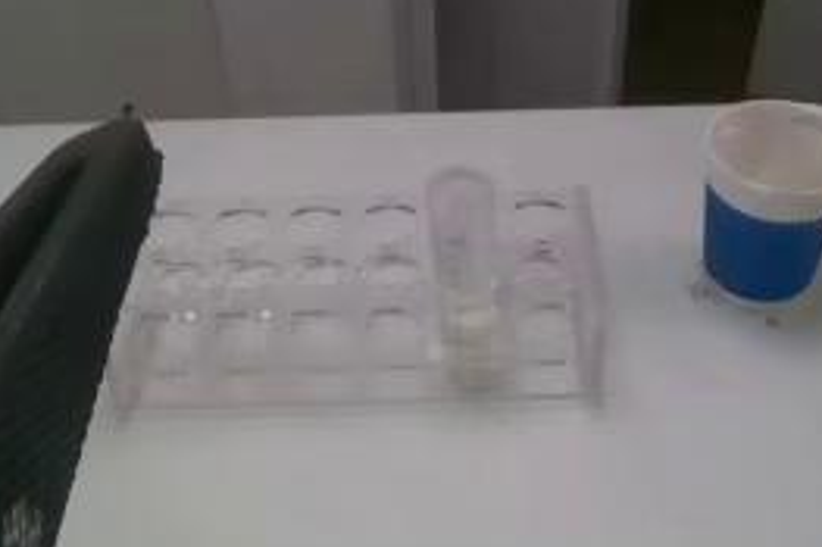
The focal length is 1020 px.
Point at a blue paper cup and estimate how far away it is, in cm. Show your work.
Location: (782, 170)
Edges: (778, 302), (786, 102)
Span in pixels = sqrt((786 - 778)^2 + (302 - 102)^2) = 200 px
Physical span: about 10.4 cm
Distance from the camera = focal length * physical span / span in pixels = 1020 * 10.4 / 200 = 53.0 cm
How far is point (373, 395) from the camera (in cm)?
49.9
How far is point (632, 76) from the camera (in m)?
2.01
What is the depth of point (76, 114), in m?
1.63
